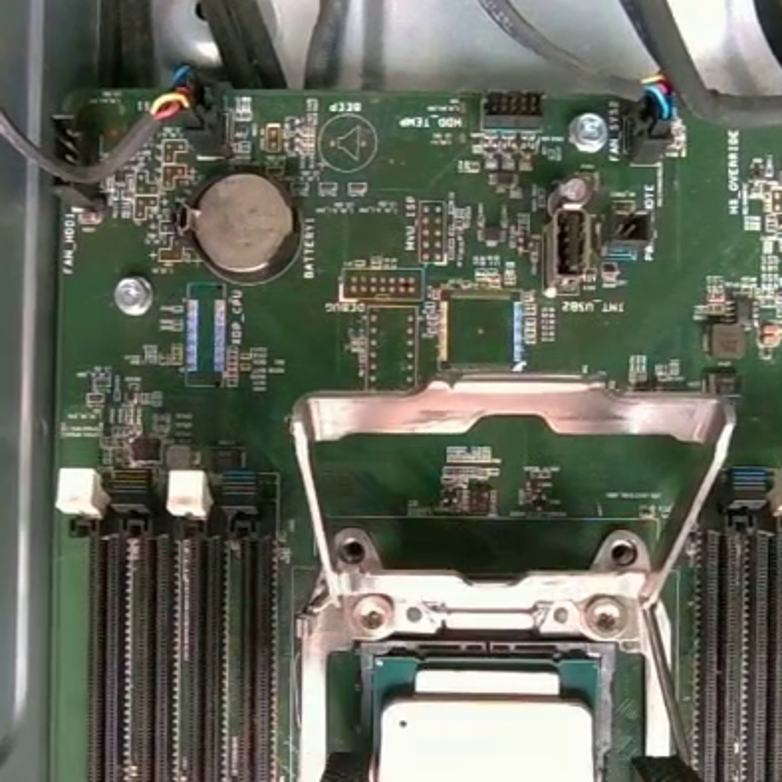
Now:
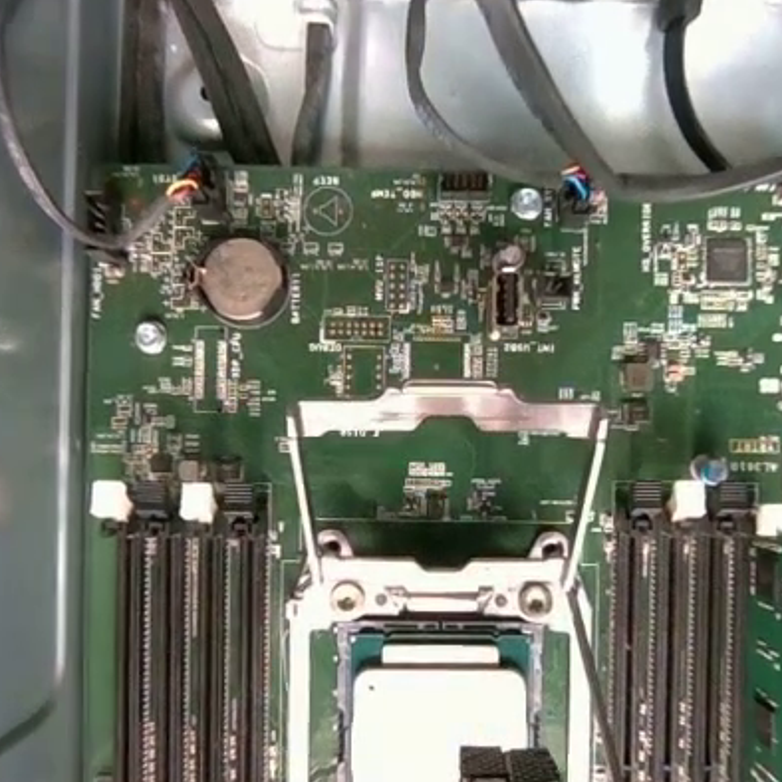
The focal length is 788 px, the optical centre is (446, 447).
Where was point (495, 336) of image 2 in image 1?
[551, 293]
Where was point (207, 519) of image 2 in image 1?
[200, 515]
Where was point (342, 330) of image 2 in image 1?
[365, 286]
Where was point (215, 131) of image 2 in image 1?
[213, 58]
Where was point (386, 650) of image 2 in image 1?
[420, 676]
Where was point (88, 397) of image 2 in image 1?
[58, 370]
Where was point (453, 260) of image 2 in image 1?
[500, 202]
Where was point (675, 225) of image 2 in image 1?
[768, 158]
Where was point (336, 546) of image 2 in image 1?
[358, 550]
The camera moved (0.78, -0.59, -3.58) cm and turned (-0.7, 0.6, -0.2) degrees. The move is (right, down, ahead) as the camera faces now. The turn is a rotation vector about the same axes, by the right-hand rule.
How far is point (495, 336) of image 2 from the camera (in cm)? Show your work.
In image 1: (551, 293)
Lens distortion: small
Corrected for the turn = (551, 293) rotated by (0.7, -0.6, 0.2) degrees = (543, 284)
Shift in y = 284 - 336 = -52 px
Pixels from centre = 284 - 447 = -163 px
Depth = (focal length · move down - pixels from centre · move ahead) / shift = (788 · (-0.59) - (-163) · (-3.58)) / (-52) = (-464.92 - 583.54) / (-52) = -1048.46 / (-52) = 20.2 cm
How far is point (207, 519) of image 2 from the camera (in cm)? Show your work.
In image 1: (200, 515)
Lens distortion: small
Corrected for the turn = (200, 515) rotated by (0.7, -0.6, 0.2) degrees = (191, 505)
Shift in x = 191 - 207 = -16 px
Pixels from centre = 191 - 446 = -255 px
Depth = (focal length · move right - pixels from centre · move ahead) / shift = (788 · 0.78 - (-255) · (-3.58)) / (-16) = (614.64 - 912.9) / (-16) = -298.26 / (-16) = 18.6 cm
